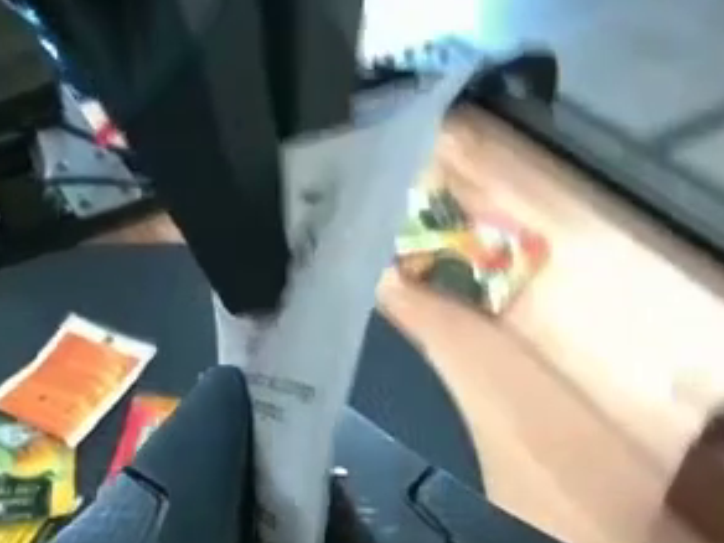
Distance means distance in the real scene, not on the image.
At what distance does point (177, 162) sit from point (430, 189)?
1.608ft

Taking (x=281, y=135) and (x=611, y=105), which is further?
(x=611, y=105)

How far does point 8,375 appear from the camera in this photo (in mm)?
448

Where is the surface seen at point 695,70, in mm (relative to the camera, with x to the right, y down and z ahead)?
(887, -550, 2430)

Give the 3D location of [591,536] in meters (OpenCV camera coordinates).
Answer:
(0.102, 0.122, 0.400)

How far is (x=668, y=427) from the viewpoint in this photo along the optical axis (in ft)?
1.472

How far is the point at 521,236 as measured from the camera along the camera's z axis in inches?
21.83

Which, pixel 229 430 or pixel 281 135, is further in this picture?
pixel 281 135

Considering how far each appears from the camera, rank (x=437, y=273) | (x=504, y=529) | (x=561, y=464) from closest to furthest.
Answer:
(x=504, y=529)
(x=561, y=464)
(x=437, y=273)

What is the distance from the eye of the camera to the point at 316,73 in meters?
0.112

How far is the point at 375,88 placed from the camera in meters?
0.669

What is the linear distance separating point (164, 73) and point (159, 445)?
2.10 inches

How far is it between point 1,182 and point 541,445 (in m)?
0.359

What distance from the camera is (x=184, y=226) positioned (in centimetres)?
11.2

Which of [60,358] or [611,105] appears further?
[611,105]

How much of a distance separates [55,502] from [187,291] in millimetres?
168

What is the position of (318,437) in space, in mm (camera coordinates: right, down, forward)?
(-5, 17, 84)

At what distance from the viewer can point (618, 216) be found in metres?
0.577

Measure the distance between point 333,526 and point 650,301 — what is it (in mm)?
471

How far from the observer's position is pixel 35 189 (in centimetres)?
51.0

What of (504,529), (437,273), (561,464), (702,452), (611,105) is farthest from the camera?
(611,105)

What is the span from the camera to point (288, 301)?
0.101 meters

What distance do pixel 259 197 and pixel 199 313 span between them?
15.71 inches
